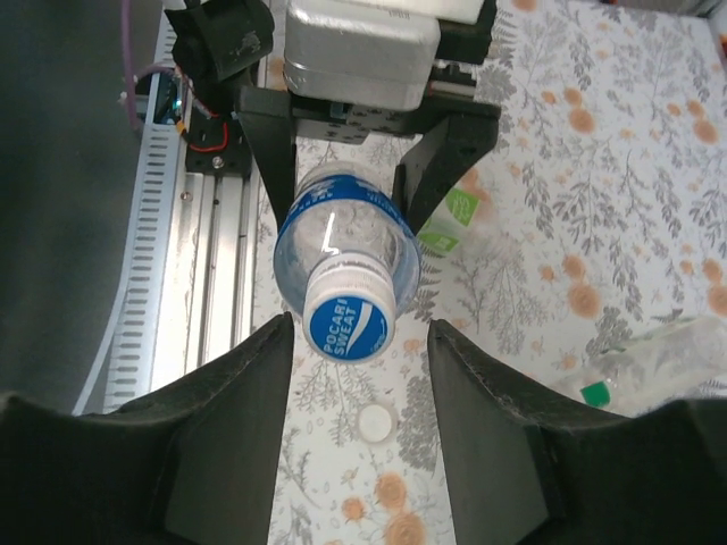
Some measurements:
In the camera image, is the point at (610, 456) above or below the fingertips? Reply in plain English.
The point at (610, 456) appears below the fingertips in the camera image.
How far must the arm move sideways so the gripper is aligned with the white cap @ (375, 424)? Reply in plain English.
Roughly 1.1 cm to the right for the white cap @ (375, 424).
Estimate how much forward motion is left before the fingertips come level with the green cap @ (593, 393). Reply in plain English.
It's 11.3 cm.
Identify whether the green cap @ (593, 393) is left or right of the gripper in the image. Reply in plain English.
I'm going with right.
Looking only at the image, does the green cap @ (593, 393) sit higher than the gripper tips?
No.
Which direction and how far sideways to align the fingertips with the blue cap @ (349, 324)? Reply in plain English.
0.3 cm to the left, more or less.
